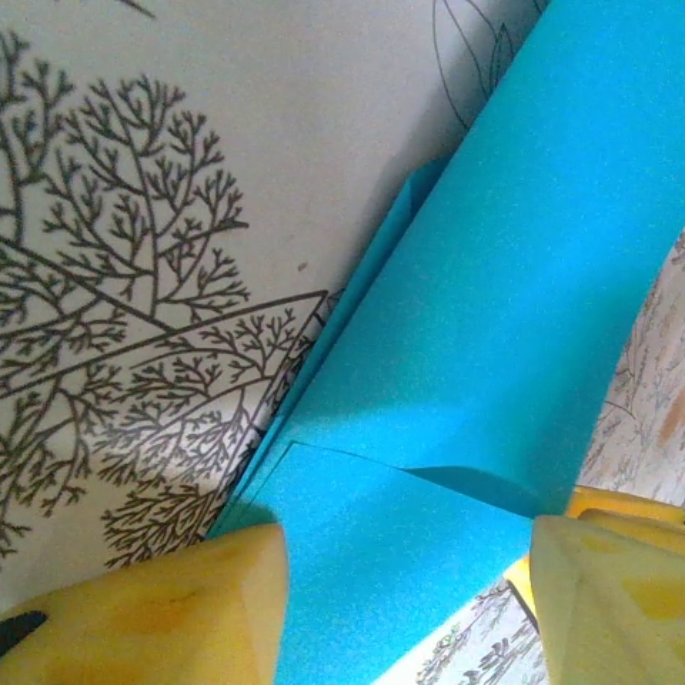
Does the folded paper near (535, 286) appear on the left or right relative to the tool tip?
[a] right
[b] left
a
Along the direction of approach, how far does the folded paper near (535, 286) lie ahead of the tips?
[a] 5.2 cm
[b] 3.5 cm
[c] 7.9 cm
b
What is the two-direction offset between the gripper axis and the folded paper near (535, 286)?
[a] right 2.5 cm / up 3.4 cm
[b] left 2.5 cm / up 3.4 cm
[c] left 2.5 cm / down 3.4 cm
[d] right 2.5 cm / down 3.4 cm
a
